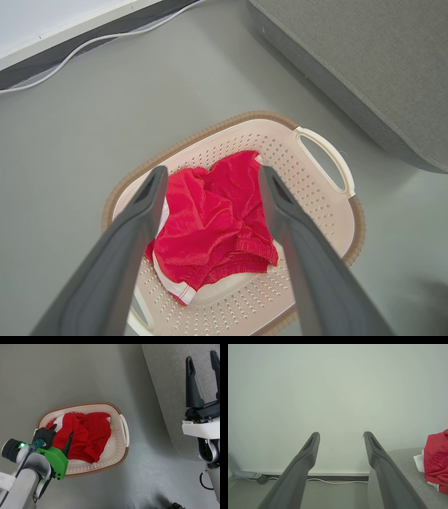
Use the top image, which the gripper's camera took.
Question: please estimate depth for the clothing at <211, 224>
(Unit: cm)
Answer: 30.1

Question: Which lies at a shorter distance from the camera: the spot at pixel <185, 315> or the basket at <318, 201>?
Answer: spot at pixel <185, 315>

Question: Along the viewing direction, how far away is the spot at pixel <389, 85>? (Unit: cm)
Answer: 31.4

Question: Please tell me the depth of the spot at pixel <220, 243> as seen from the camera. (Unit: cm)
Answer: 30.7

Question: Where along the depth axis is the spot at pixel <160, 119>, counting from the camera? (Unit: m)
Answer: 0.399

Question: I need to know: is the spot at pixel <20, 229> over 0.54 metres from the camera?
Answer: no

